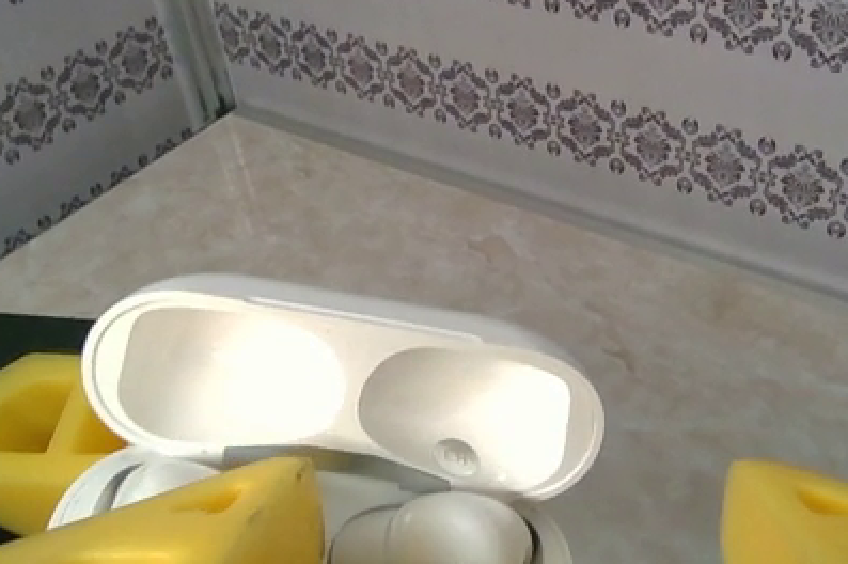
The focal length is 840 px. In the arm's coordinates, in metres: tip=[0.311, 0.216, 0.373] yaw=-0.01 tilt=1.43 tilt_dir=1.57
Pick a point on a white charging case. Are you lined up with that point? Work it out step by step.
White charging case: at (208, 368)
Spot straight below the gripper: (523, 536)
Error right in the picture ≈ -0.036 m
Error up in the picture ≈ 0.012 m
Picture right, in the arm's axes = (cos(yaw), sin(yaw)) = (cos(-0.01), sin(-0.01)) = (1.000, -0.010)
Picture up, in the arm's axes = (-sin(yaw), cos(yaw)) = (0.010, 1.000)
Move = error right × picture right + error up × picture up = -0.036 × (1.000, -0.010) + 0.012 × (0.010, 1.000) = (-0.036, 0.012) m
Goal = tip + move = (0.311, 0.216) + (-0.036, 0.012) = (0.275, 0.228) m
Distance to move = √((-0.036)² + 0.012²) = 0.038 m
Lined up (within 0.02 m)? 0.038 ≥ 0.02, so no
